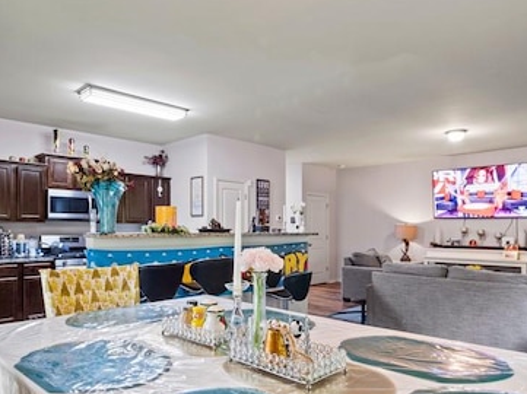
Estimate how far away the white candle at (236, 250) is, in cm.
149.9
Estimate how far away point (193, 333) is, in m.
1.556
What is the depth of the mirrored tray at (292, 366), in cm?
122.7
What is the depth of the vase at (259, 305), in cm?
135.9
